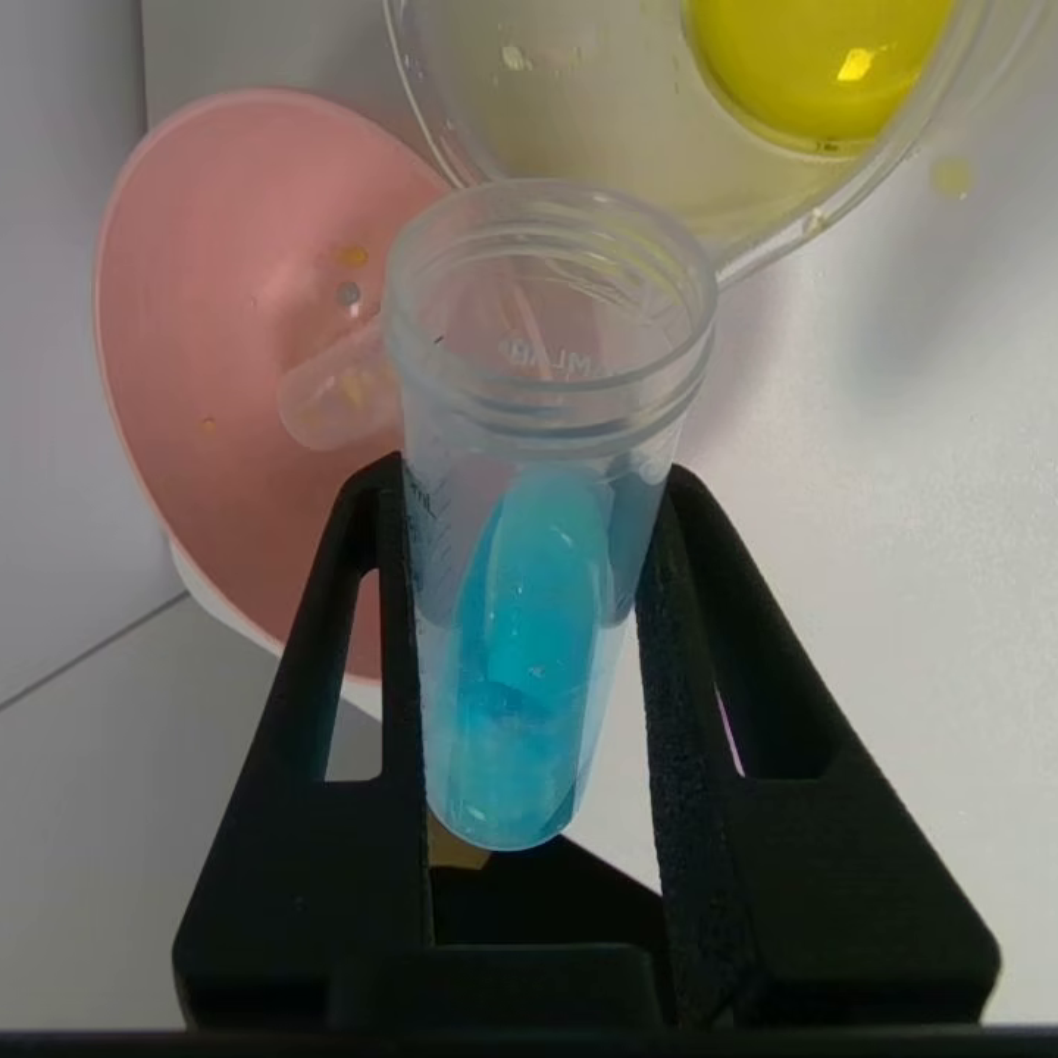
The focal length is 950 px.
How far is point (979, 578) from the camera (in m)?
0.23
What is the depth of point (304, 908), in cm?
7.0
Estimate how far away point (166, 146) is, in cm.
21.9
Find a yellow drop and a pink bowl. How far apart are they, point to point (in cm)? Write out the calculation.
Yellow drop: pixel (813, 63), depth ≈ 20.1 cm
Pink bowl: pixel (271, 188), depth ≈ 25.0 cm
Offset in the image plane ≈ 12.5 cm
Depth offset = 25.0 - 20.1 = 4.9 cm
Distance = √(offset in the image plane² + depth offset²) = √(12.5² + 4.9²) = 13.4 cm
